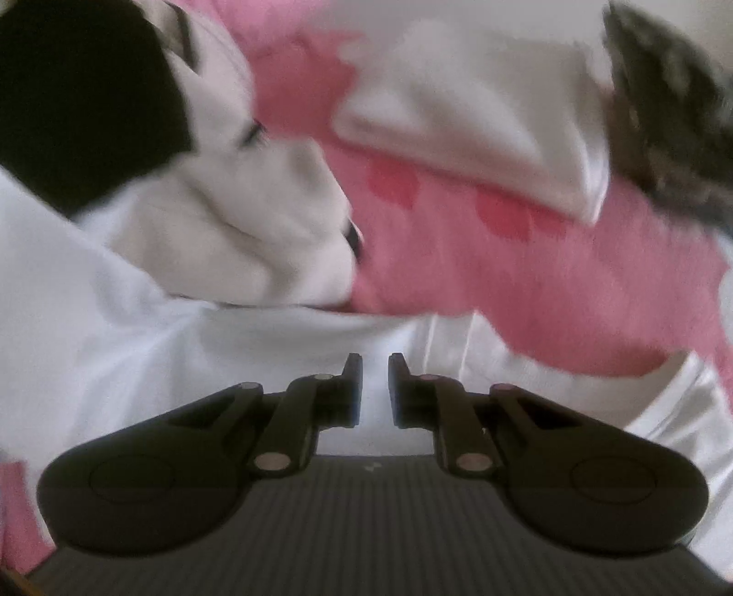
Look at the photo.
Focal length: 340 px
Tell me the distance from the viewpoint to pixel (372, 407). [cm]
about 17 centimetres
Depth of pixel (193, 309) from the viewer? [cm]
about 19 centimetres
What's the z-distance of pixel (578, 338) from the camera? [cm]
about 19 centimetres
Pixel (157, 226) or pixel (525, 252), farther from camera?
pixel (525, 252)
